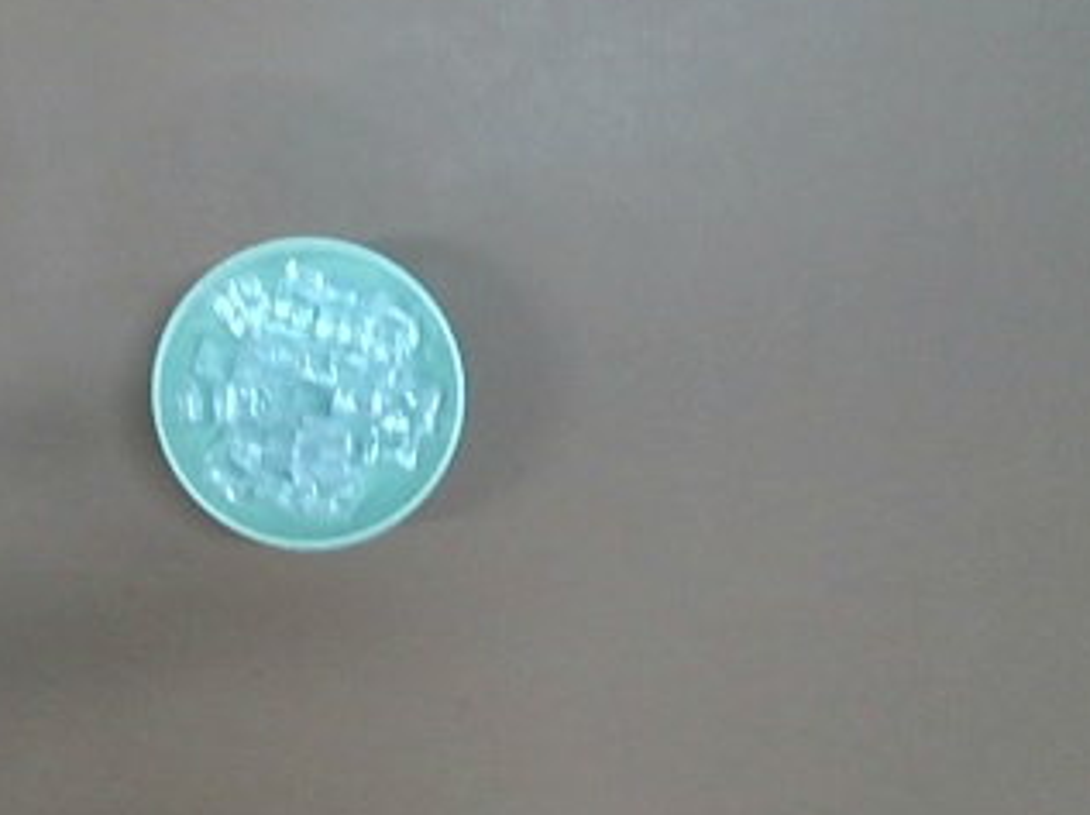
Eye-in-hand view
- the bowl width (real) (millimeters): 137
